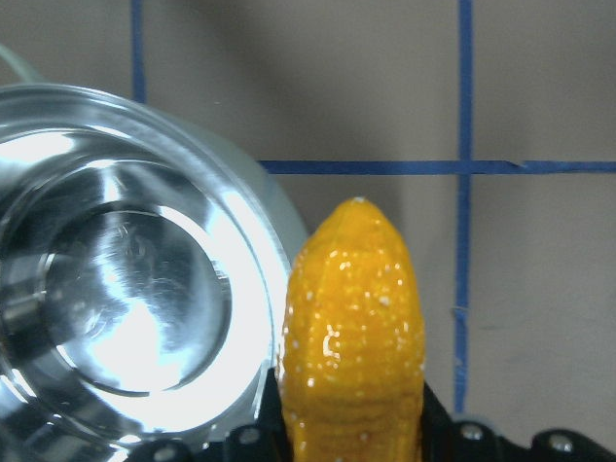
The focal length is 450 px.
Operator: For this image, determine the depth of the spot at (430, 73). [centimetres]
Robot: roughly 32.1cm
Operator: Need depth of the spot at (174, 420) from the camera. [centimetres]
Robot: roughly 30.2cm
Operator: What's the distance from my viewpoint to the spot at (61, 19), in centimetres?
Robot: roughly 33.5cm
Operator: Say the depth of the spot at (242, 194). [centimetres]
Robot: roughly 20.6cm
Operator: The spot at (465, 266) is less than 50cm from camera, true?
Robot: yes
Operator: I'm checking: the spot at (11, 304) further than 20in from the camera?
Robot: no
